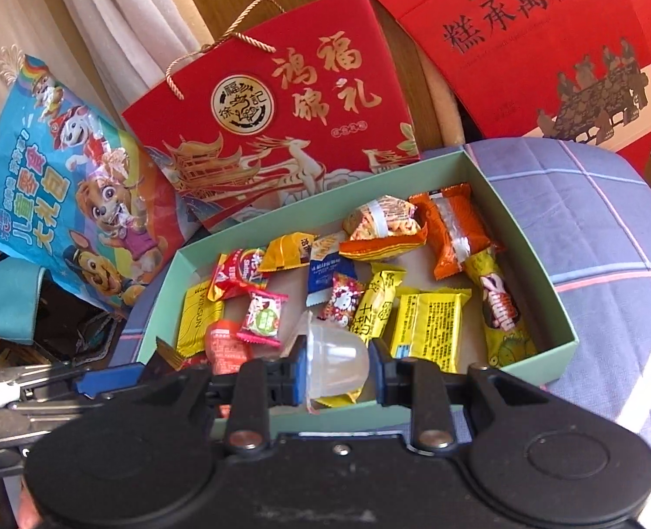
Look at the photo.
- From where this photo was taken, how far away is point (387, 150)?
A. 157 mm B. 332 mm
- B
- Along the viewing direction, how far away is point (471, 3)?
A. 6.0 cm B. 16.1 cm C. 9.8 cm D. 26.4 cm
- D
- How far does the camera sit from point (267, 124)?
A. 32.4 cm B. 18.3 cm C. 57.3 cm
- A
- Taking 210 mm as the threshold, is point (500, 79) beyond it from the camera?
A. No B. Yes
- B
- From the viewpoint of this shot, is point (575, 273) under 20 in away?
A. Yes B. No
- A
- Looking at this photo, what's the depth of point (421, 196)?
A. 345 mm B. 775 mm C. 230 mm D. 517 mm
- A
